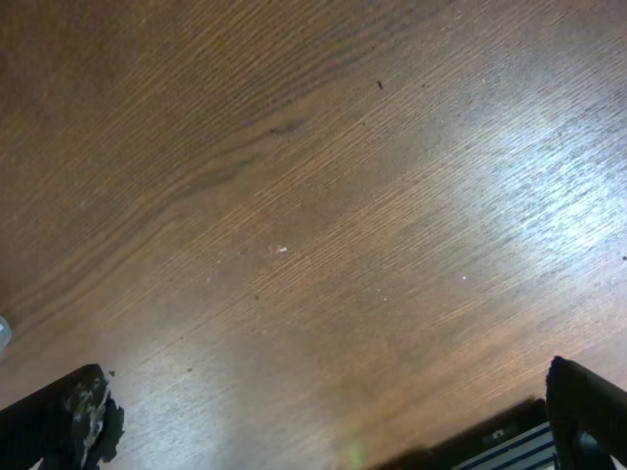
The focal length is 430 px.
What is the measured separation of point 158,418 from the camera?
361 millimetres

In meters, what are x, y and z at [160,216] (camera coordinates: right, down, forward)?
(-0.100, -0.012, 0.277)

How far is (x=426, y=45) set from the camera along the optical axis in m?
0.238

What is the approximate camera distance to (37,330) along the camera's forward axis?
1.029 feet

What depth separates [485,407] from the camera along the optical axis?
37.3 centimetres

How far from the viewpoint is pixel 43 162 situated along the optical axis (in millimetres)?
257

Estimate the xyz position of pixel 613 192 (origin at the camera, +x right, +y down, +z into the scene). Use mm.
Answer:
(202, -29, 284)

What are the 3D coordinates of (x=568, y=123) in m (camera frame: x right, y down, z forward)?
(0.158, -0.069, 0.262)

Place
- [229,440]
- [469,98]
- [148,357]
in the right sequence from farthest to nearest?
[229,440] > [148,357] > [469,98]

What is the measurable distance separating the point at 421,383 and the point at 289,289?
0.146m

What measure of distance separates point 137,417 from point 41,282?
5.67 inches

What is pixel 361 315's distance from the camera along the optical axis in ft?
1.052

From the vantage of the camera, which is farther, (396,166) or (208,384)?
(208,384)

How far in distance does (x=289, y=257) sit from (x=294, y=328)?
0.204 feet

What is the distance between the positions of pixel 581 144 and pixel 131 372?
36.5 cm

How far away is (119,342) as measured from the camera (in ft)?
1.058

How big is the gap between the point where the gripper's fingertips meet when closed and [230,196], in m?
0.195

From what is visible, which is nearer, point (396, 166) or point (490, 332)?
point (396, 166)

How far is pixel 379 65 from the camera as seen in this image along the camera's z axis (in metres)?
0.242

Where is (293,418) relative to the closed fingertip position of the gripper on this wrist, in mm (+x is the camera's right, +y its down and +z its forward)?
(-17, 125, 274)

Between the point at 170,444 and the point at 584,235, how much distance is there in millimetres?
379

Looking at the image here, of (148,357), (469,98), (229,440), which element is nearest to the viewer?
(469,98)

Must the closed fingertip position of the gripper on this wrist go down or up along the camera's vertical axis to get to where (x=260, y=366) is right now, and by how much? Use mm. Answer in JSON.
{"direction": "down", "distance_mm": 70}

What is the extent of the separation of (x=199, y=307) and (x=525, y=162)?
0.245 meters

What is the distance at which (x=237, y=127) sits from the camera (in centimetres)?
25.3

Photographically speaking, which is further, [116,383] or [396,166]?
[116,383]

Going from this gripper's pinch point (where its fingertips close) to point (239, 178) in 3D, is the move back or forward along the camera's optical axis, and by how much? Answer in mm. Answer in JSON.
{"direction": "forward", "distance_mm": 173}
